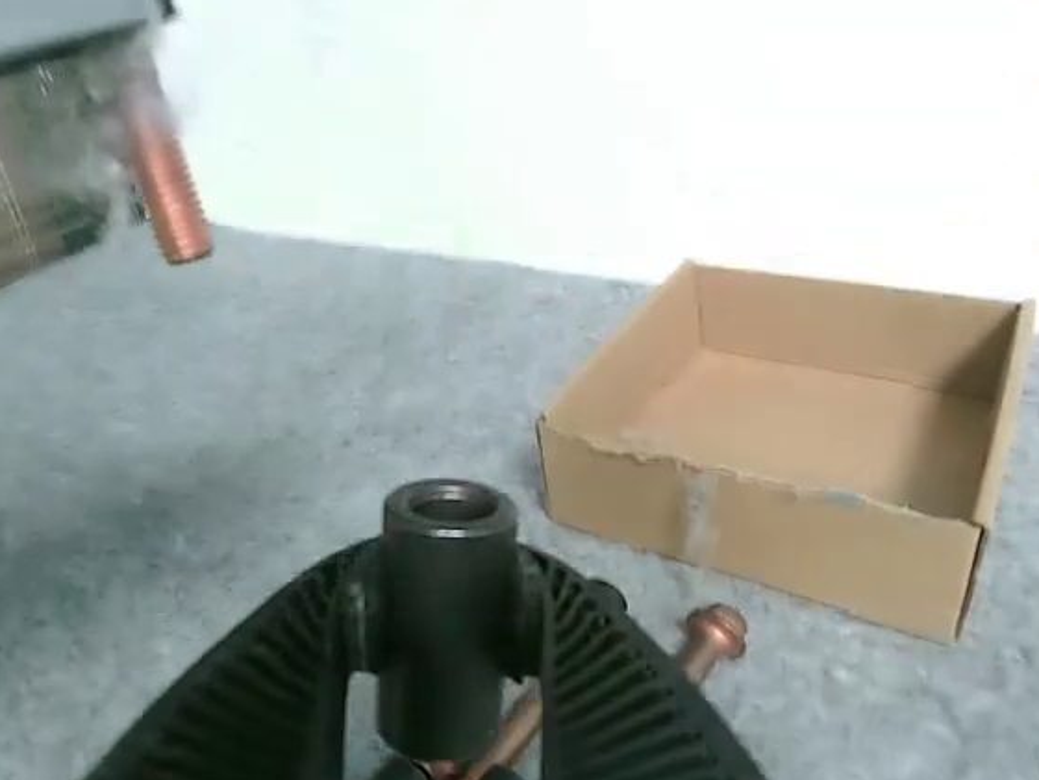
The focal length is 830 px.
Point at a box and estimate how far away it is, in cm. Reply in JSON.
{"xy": [765, 515], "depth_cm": 27.8}
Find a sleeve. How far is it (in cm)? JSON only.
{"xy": [447, 571], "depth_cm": 10.8}
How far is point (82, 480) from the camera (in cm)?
41.6
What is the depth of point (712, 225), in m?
0.481
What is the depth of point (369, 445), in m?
0.408
